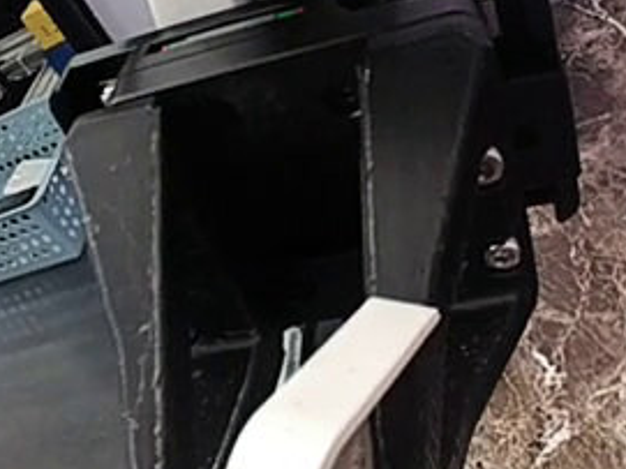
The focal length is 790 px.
Need depth of the point at <246, 384> from the camera.
(A) 7.7cm (B) 14.8cm
B
From where this photo was taken, how far away is the point at <530, 72>?
(A) 7.8cm (B) 14.5cm
B
The point at <93, 33> — depth?
(A) 79.2cm (B) 134.8cm
A
Could you figure out which of the point at <61, 280> and the point at <458, 26> is farther away?
(A) the point at <61, 280> (B) the point at <458, 26>
A
What's the spatial distance between the point at <246, 384> and the point at <458, 26>?
(A) 7.6cm (B) 15.8cm
A
How far are the point at <61, 280> and the point at <93, 33> from each other?
(A) 26.4cm (B) 42.6cm
A
Between the point at <354, 343> and the point at <530, 72>, how far is it?
(A) 13.4cm (B) 24.0cm (C) 7.5cm (D) 4.2cm
C
